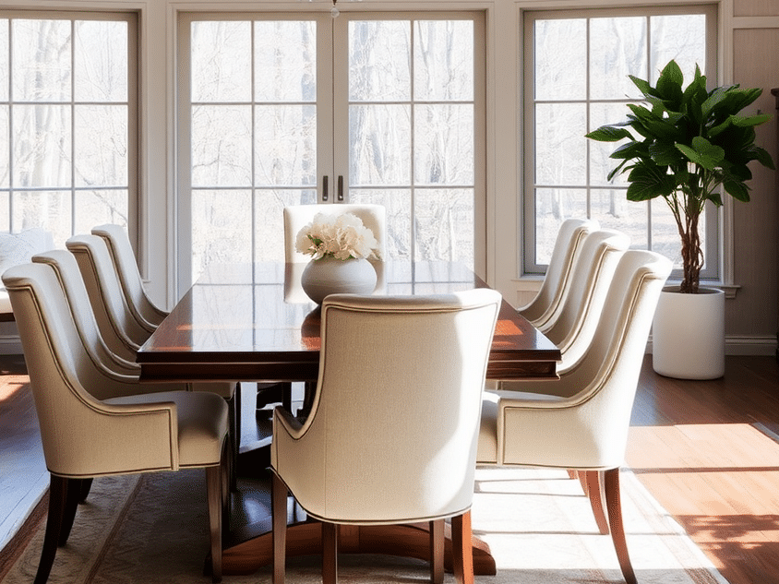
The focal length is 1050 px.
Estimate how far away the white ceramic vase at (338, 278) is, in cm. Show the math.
Opposite edges: (300, 282), (376, 280)
Real size ~ 23.7 cm
Apparent size = sqrt((376 - 300)**2 + (282 - 280)**2) = 76 px
Distance = focal length * real size / apparent size = 1050 * 23.7 / 76 = 327.4 cm
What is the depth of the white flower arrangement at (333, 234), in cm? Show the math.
Opposite edges: (295, 241), (377, 240)
Real size ~ 25.4 cm
Apparent size = sqrt((377 - 295)**2 + (241 - 240)**2) = 82 px
Distance = focal length * real size / apparent size = 1050 * 25.4 / 82 = 325.2 cm
